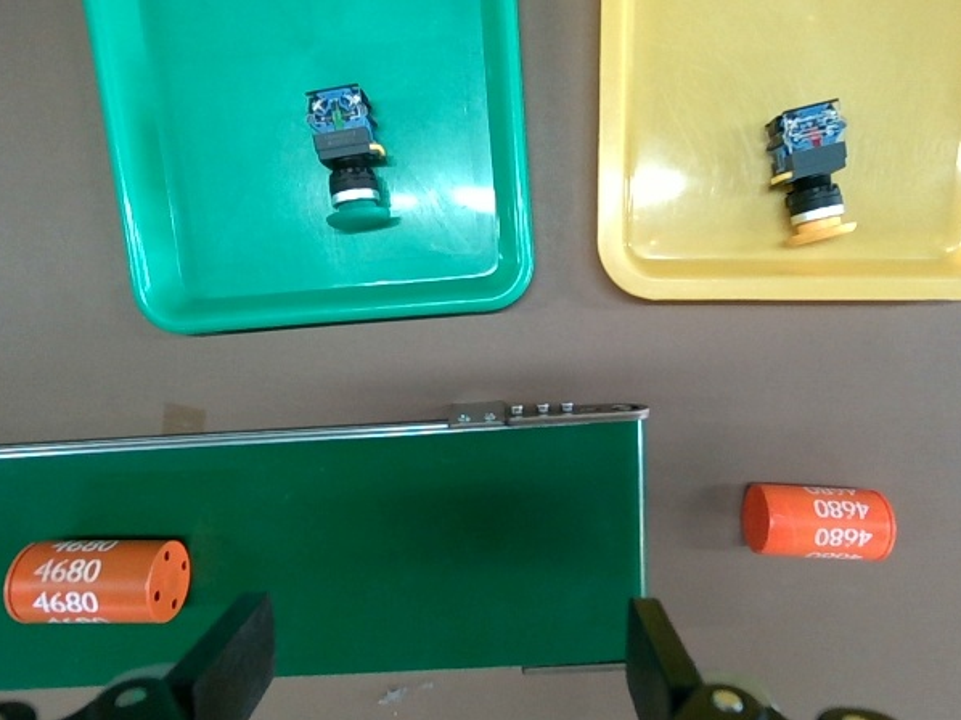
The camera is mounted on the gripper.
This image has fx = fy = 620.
TCP lateral offset to the orange cylinder at (x=110, y=582) (cm)	left: 20.5
the green tray at (x=206, y=79) vertical offset from gripper line, end-effector frame (cm)	up: 22.8
fingertips to the green tray at (x=206, y=79) along approach axis (cm)	25.6
L/R of the green tray at (x=206, y=79) w.r.t. gripper	left
